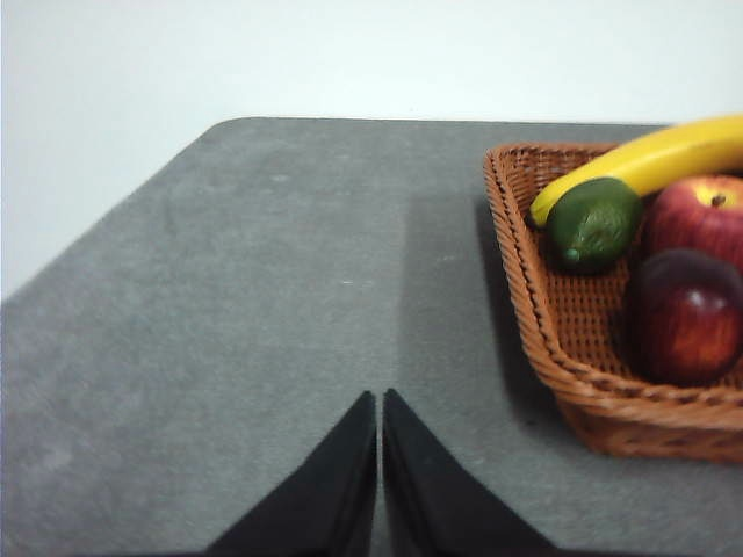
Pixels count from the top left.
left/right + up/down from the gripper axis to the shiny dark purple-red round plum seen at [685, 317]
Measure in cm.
right by 14.3 cm; down by 3.3 cm

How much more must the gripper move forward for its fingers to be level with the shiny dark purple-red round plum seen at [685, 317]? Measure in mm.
123 mm

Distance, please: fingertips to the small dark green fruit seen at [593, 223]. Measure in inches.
10.3 in

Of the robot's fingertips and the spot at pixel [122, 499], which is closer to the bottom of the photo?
the spot at pixel [122, 499]

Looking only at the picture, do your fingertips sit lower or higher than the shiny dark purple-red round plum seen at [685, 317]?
lower

